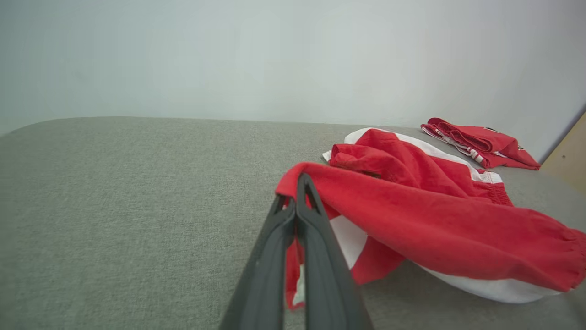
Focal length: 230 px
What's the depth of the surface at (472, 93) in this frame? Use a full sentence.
The camera sees the surface at (472, 93) at a depth of 68.7 cm.
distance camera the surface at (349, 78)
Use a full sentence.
The depth at the surface at (349, 78) is 56.0 cm.
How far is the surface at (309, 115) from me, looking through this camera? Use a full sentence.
From the viewpoint of this photo, the surface at (309, 115) is 58.6 cm away.
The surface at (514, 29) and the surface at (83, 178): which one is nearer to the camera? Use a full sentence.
Comparing the surface at (514, 29) with the surface at (83, 178), the nearer to the camera is the surface at (83, 178).
